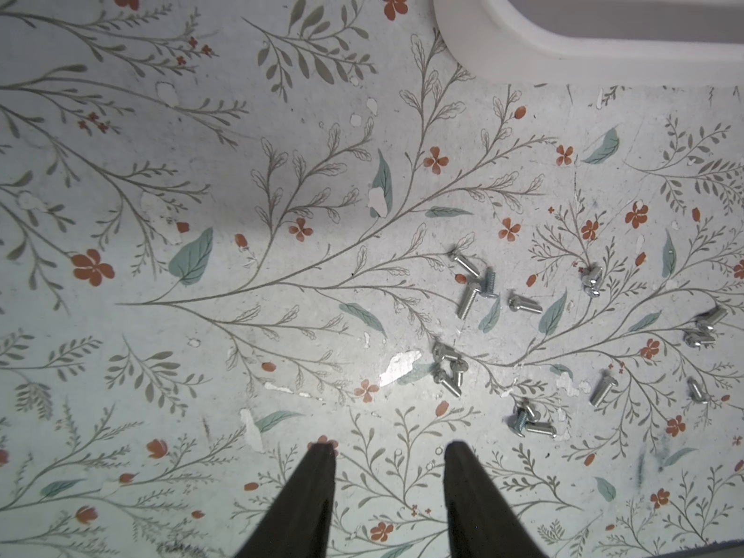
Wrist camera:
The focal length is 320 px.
side offset from the gripper to the pin-like screw at pixel (459, 259) (cm; use signs: + is left) = -4
fingers to the pin-like screw at pixel (459, 259) forward along the gripper's axis (cm) = 12
